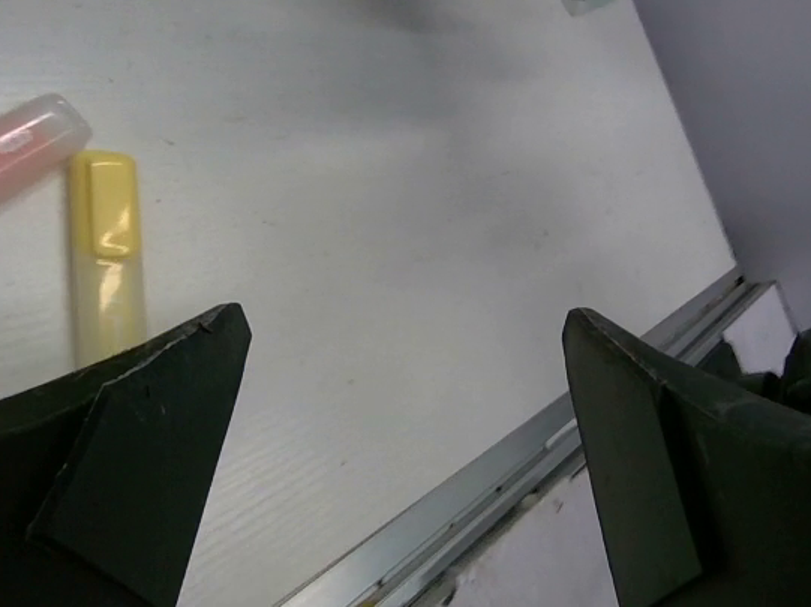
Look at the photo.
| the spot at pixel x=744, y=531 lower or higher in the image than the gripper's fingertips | Lower. |
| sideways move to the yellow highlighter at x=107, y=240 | Left: 11 centimetres. |
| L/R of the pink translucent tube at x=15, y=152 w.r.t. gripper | Left. |
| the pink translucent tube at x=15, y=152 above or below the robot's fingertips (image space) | Above. |
